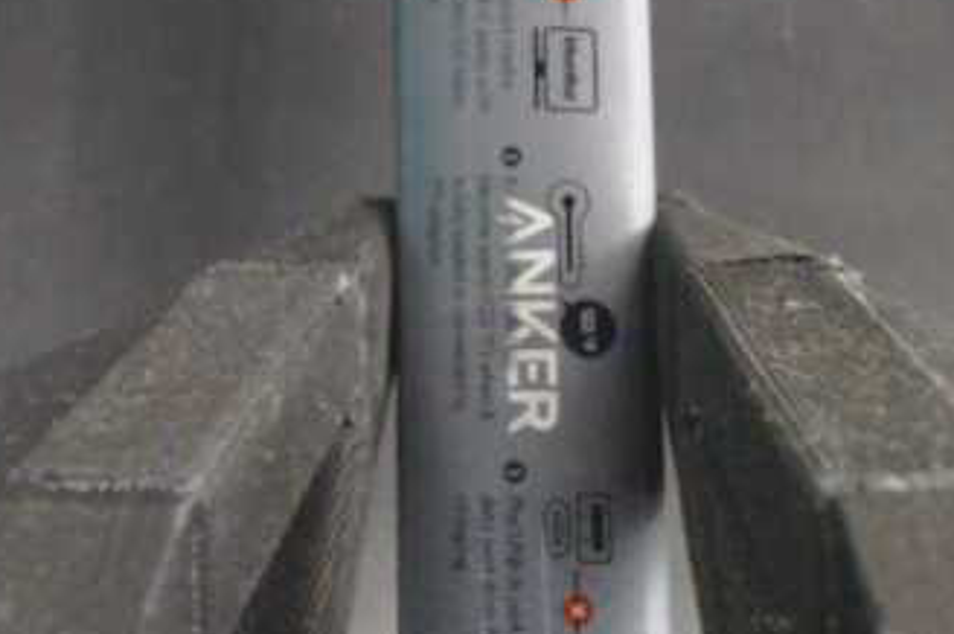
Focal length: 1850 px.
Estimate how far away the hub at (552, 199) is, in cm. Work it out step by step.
Actual size ≈ 2.2 cm
Opposite edges: (399, 199), (655, 199)
Apparent size = 655 - 399 = 256 px
Depth = focal length × actual size / apparent size = 1850 × 2.2 / 256 = 15.9 cm
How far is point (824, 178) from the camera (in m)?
0.247
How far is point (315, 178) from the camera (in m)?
0.239
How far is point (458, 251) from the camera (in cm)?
15.5
